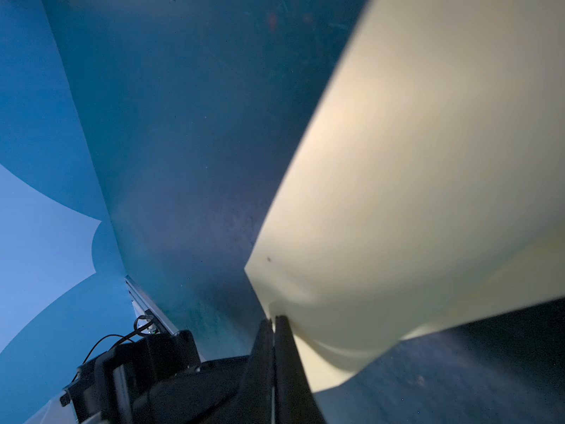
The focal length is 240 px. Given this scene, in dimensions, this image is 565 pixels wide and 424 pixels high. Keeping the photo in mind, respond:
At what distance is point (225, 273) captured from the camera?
200mm

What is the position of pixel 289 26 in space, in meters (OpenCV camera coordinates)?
(0.002, -0.072, 0.094)

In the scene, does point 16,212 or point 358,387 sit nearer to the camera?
point 358,387

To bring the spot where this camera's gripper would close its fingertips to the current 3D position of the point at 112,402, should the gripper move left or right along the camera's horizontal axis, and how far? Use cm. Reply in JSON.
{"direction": "left", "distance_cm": 7.9}

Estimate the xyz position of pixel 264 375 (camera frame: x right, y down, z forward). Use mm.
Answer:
(-5, 43, 70)

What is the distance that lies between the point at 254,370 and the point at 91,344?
2.640 ft

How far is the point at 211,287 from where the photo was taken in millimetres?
231

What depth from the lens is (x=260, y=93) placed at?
113 mm

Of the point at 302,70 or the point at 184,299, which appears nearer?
the point at 302,70

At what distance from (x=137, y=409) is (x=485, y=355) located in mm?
152

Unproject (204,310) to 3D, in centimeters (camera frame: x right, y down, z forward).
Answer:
(-8.7, 10.0, 26.2)

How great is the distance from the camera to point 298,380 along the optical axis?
6.4cm

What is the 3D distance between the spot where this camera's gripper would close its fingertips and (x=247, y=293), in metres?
0.088

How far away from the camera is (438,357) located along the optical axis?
97mm

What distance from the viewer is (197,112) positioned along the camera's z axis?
156 mm

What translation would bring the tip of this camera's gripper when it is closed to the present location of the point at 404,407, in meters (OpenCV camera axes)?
(0.062, 0.036, 0.018)

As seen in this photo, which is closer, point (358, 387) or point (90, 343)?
point (358, 387)

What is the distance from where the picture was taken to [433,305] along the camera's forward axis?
0.091 m

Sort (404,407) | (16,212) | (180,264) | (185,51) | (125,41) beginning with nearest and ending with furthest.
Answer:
(404,407) < (185,51) < (125,41) < (180,264) < (16,212)

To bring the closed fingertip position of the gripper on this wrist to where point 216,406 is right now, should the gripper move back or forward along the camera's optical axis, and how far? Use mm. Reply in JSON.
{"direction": "forward", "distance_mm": 26}

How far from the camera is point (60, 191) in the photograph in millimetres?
544

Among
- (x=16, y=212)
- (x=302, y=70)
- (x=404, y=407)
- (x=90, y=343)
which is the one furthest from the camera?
(x=90, y=343)

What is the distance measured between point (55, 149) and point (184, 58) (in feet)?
2.026

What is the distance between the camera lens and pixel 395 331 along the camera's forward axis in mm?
106

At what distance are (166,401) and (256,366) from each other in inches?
3.30

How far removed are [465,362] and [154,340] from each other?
17.6 cm

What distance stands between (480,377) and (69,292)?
794mm
